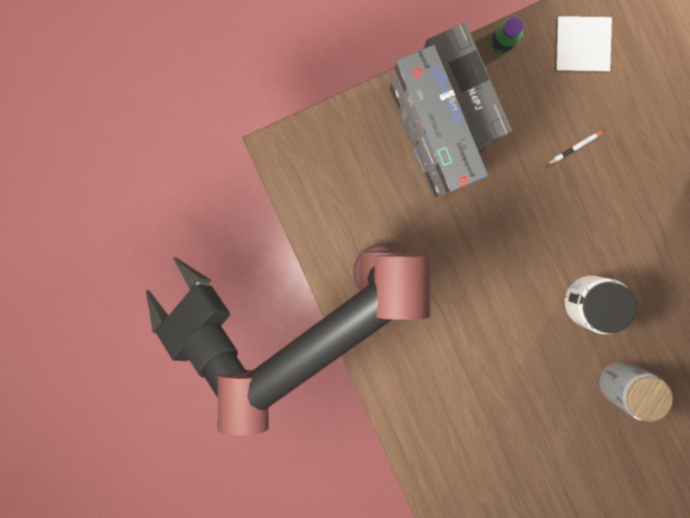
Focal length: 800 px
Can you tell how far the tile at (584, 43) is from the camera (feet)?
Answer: 4.5
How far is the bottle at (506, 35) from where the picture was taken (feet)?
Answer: 4.2
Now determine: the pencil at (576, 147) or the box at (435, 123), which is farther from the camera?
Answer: pencil
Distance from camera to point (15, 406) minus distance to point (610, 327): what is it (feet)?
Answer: 2.6
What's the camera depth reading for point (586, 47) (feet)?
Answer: 4.5
